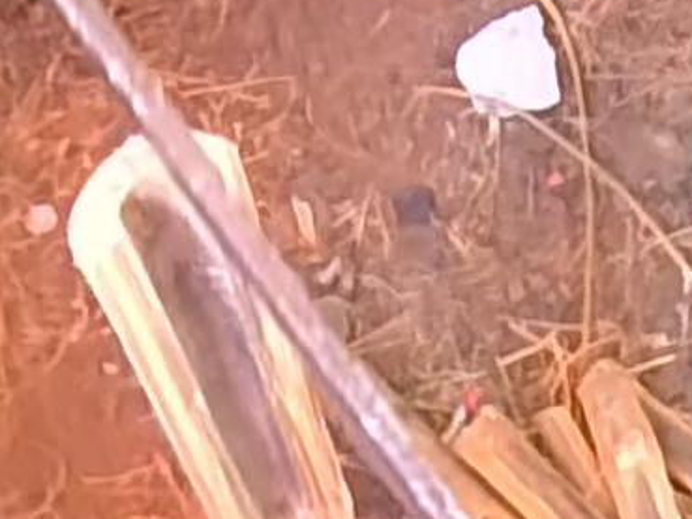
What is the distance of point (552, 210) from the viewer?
0.855 m

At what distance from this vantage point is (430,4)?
3.202 ft

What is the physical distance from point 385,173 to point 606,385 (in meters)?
0.244

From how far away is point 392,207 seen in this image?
88.2cm

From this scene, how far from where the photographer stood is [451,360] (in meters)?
0.809

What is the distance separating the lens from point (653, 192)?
2.773 feet

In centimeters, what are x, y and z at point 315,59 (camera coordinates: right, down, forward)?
(-2.1, -14.4, 96.6)

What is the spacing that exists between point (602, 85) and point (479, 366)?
0.754 feet

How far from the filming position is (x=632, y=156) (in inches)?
34.16

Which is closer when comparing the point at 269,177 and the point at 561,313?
the point at 561,313

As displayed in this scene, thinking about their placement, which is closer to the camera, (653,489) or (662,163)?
(653,489)

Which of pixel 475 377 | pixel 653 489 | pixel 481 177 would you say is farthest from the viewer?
pixel 481 177

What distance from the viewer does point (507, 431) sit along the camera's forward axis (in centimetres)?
69.5

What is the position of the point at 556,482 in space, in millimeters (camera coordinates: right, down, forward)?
(106, 113, 676)

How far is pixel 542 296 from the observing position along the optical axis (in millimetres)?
818

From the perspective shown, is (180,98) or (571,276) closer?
(571,276)

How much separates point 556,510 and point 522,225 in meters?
0.238

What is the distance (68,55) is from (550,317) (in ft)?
1.381

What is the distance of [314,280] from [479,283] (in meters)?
0.104

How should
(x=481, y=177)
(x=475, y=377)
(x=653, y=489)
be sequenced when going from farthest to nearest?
(x=481, y=177) → (x=475, y=377) → (x=653, y=489)

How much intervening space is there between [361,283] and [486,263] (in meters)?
0.080

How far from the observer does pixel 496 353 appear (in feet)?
2.642

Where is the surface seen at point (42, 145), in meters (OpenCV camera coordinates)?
(-0.209, -0.080, 0.961)
